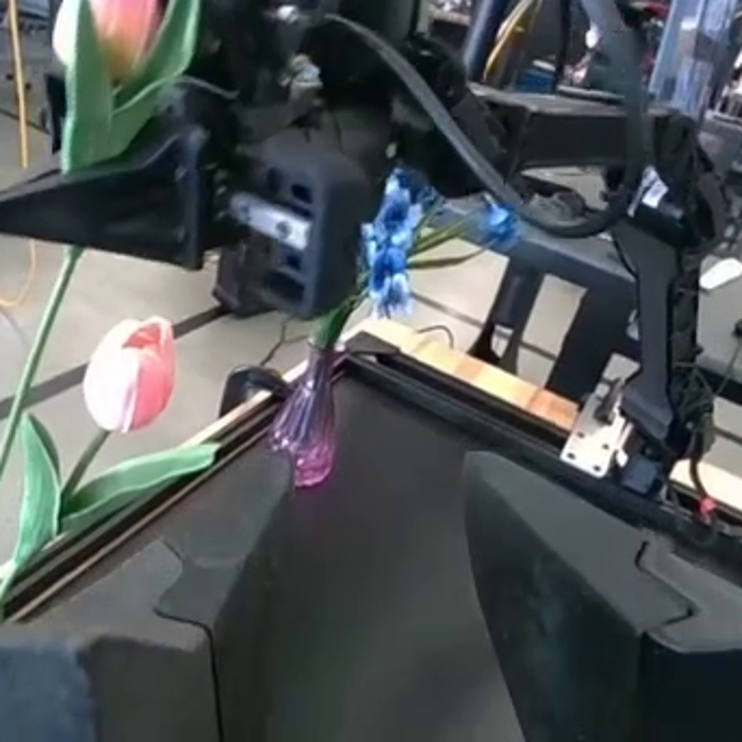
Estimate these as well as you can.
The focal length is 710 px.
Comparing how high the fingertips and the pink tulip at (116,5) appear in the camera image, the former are lower.
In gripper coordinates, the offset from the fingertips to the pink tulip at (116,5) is 8.2 centimetres left, 8.8 centimetres up and 17.5 centimetres forward.
